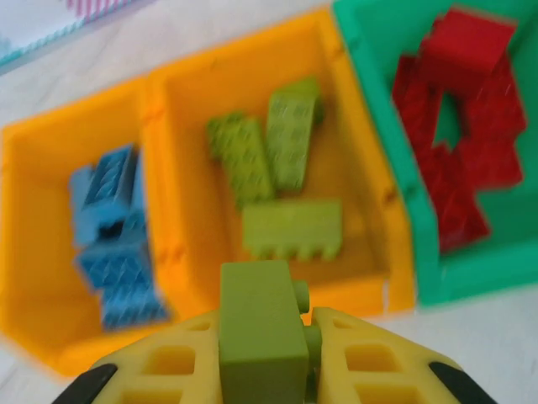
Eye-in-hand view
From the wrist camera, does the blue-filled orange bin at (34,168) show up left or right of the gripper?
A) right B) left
B) left
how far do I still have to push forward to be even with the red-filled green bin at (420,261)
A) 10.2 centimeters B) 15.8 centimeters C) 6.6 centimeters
C) 6.6 centimeters
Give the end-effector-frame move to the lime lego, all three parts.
left by 0.2 centimeters, up by 1.7 centimeters, back by 1.5 centimeters
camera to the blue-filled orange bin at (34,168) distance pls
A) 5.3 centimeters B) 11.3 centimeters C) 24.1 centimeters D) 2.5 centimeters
C) 24.1 centimeters
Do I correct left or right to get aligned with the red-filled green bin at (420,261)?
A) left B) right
B) right
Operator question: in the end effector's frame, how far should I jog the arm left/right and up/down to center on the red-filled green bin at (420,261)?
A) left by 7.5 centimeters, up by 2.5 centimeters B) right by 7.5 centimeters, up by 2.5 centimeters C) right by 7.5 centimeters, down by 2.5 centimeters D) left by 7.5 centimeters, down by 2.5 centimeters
C) right by 7.5 centimeters, down by 2.5 centimeters
